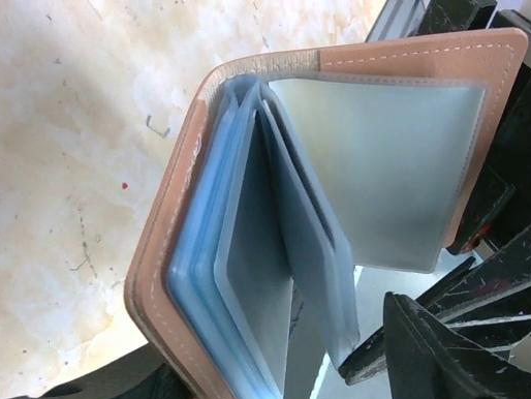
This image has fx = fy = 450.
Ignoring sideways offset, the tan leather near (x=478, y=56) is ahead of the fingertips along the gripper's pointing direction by 3.5 cm.
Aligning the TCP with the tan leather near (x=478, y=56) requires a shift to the right.
